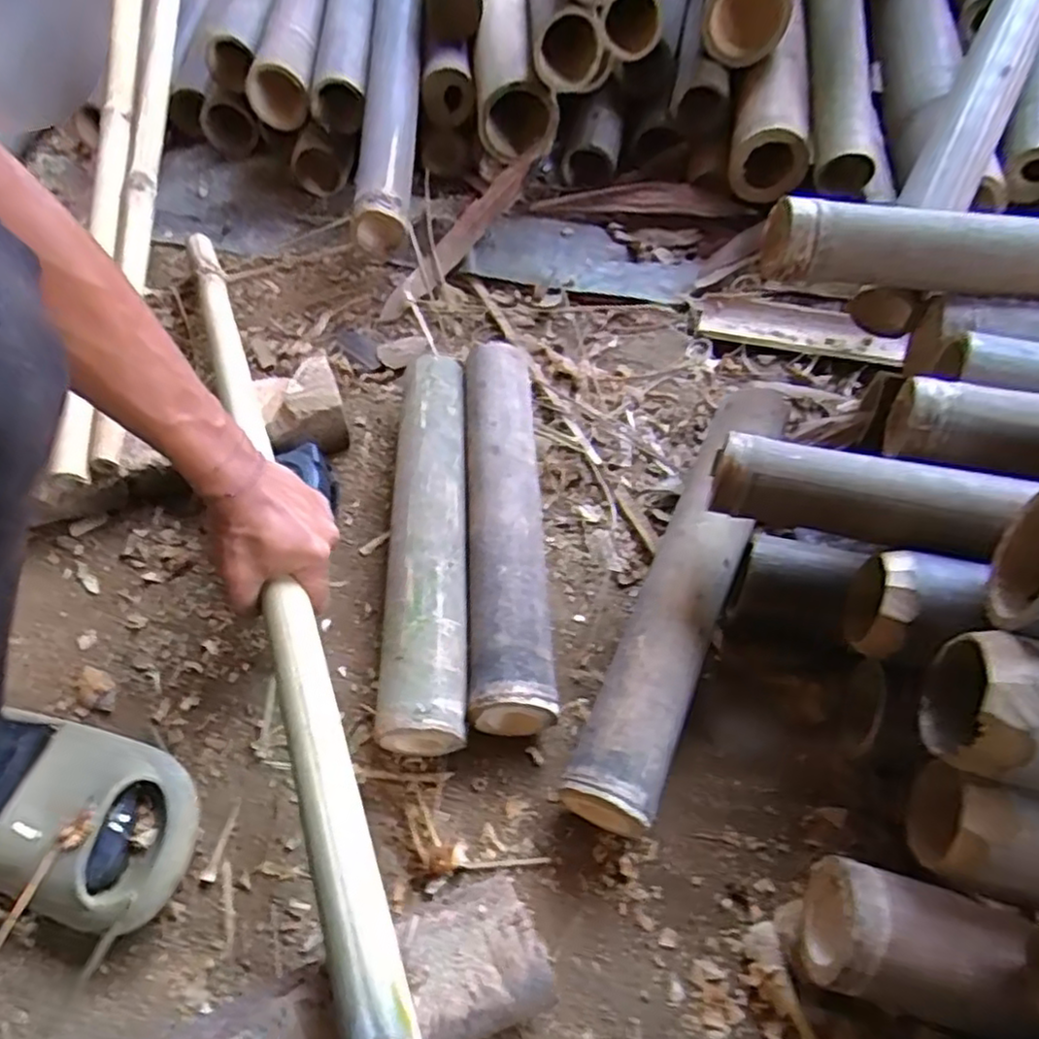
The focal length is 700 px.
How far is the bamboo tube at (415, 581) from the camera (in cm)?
54.9
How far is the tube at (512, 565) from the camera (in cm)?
55.5
